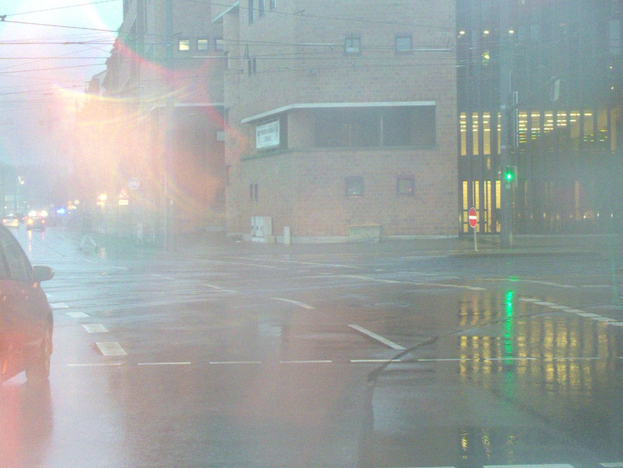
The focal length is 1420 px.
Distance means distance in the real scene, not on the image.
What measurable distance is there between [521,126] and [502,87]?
8070 mm

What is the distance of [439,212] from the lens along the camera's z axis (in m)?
66.5

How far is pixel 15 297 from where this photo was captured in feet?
31.1

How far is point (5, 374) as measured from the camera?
10194mm

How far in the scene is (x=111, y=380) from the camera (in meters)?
9.56

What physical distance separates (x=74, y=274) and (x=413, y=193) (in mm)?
57379

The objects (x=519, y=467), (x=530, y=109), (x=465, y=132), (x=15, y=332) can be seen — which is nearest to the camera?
(x=519, y=467)

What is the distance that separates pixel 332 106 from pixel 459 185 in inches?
276

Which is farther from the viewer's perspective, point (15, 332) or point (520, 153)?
point (520, 153)

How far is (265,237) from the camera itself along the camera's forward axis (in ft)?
242

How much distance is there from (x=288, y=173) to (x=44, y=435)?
61.4m

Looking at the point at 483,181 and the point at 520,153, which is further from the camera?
the point at 483,181

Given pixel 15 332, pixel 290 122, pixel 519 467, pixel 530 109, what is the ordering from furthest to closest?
pixel 290 122
pixel 530 109
pixel 15 332
pixel 519 467

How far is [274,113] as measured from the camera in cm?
7266

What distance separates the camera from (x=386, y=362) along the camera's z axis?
14.1 m

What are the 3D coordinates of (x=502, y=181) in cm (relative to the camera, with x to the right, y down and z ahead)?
(891, -243, 6628)

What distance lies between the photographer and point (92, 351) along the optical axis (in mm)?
9436

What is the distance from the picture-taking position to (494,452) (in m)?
9.02

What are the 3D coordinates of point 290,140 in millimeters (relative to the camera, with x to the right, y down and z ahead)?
(-1057, -4630, 70568)

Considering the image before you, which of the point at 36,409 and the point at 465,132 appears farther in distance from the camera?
the point at 465,132

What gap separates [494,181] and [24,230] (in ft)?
190

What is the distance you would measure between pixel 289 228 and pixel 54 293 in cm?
6047

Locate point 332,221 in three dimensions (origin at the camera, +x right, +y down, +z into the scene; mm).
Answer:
(987, -585, 66767)
